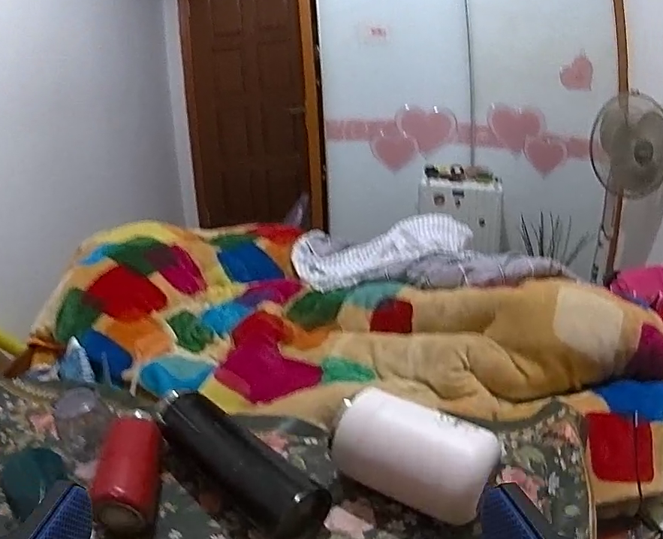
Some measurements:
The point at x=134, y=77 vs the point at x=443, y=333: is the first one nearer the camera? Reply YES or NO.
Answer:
NO
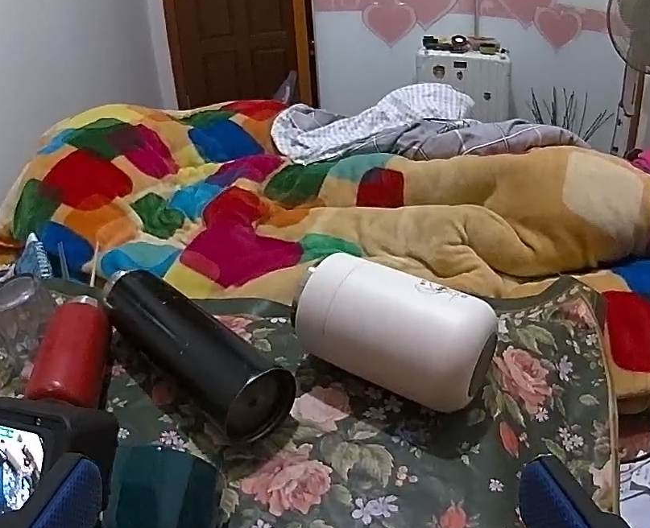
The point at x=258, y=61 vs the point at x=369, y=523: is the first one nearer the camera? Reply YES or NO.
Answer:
NO
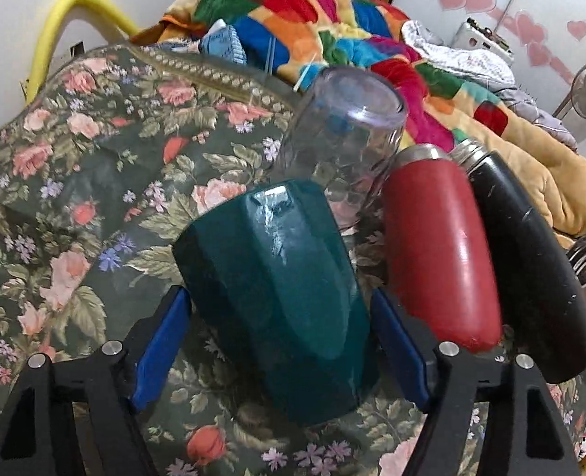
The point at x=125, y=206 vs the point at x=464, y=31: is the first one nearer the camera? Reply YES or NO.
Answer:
YES
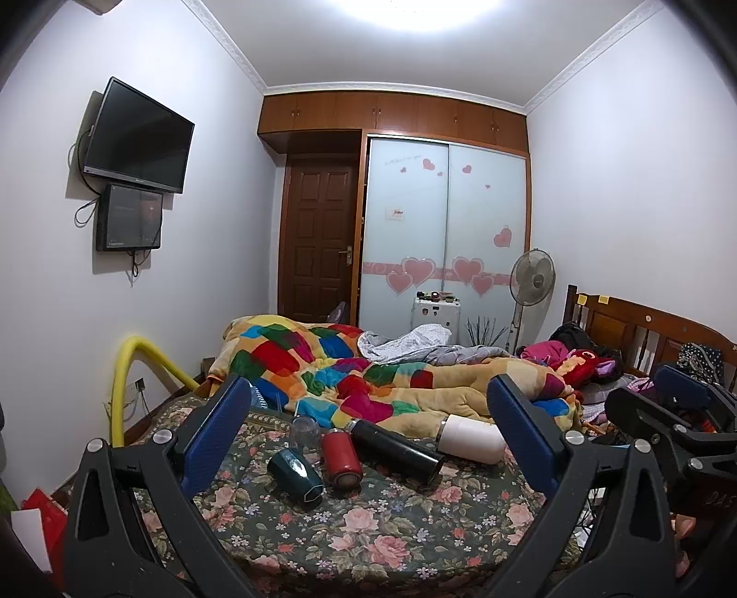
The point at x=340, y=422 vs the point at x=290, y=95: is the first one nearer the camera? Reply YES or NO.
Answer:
YES
